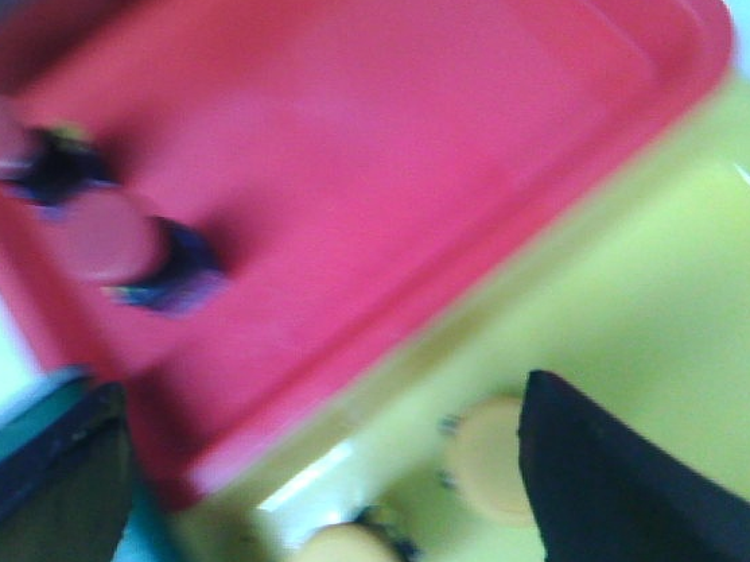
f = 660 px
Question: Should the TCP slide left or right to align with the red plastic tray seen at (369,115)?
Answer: right

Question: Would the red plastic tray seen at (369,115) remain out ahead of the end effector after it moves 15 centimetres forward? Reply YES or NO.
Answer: YES

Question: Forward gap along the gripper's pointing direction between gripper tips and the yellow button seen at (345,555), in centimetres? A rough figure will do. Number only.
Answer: 6

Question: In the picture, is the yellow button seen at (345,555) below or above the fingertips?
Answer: below

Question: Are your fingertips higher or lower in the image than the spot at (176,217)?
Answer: lower

